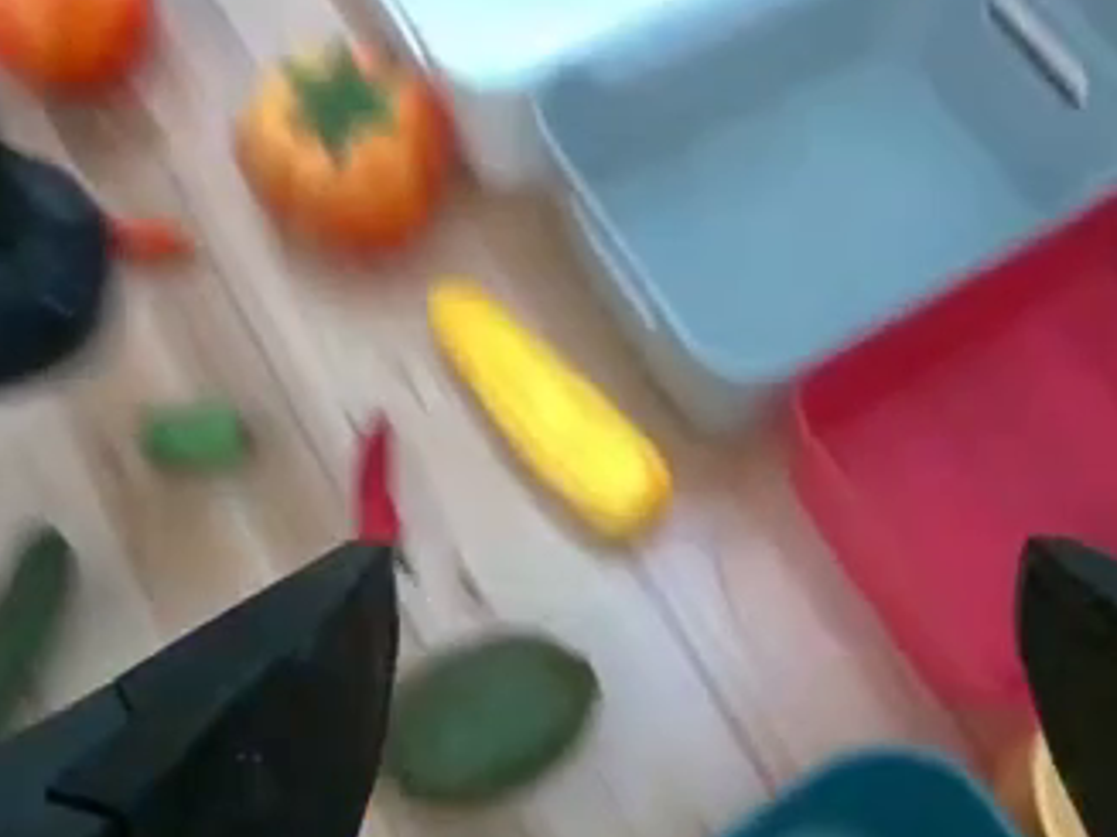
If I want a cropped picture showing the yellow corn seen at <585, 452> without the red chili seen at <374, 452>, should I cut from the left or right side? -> Left
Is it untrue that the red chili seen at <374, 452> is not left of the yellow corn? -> Yes
